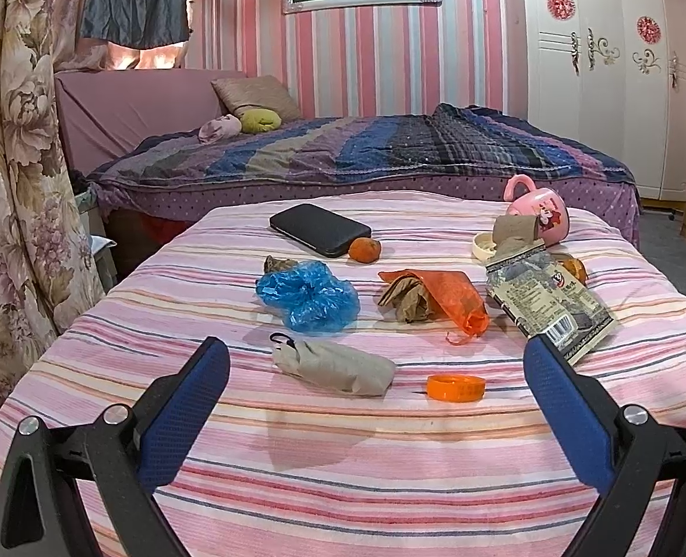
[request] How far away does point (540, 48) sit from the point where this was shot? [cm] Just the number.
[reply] 171.1
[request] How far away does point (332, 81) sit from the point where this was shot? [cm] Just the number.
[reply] 269.2
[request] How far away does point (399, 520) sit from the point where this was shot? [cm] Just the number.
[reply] 16.1
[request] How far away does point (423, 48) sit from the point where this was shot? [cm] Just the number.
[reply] 240.2
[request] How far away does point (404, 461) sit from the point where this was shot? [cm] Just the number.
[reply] 19.7
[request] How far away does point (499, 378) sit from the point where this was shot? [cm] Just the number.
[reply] 25.0
